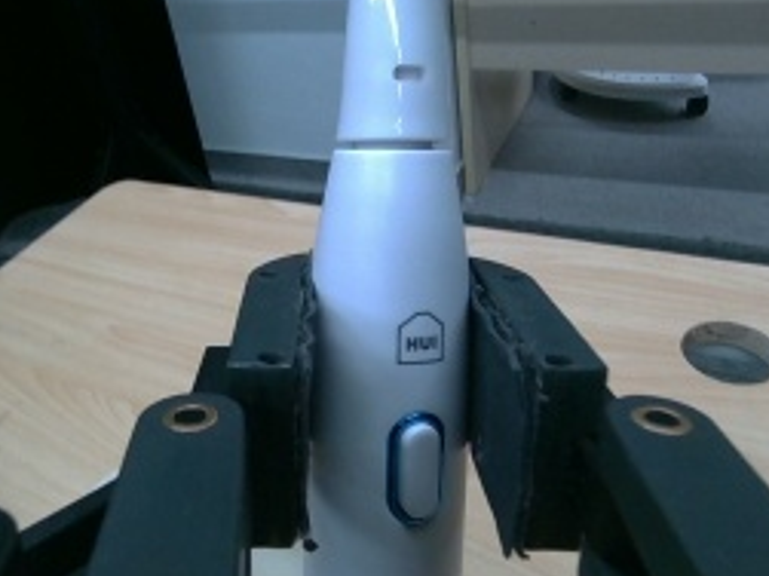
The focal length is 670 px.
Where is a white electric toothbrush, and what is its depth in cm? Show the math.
Pixel: (387, 461)
Edge pixels: (313, 268), (466, 271)
Span in pixels = √((466 - 313)² + (271 - 268)²) = 153 px
Actual span ≈ 2.1 cm
Distance from the camera = focal length · actual span / span in pixels = 670 · 2.1 / 153 = 9.2 cm
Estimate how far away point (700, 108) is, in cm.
168.7
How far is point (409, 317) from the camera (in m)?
0.088
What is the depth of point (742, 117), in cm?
161.9
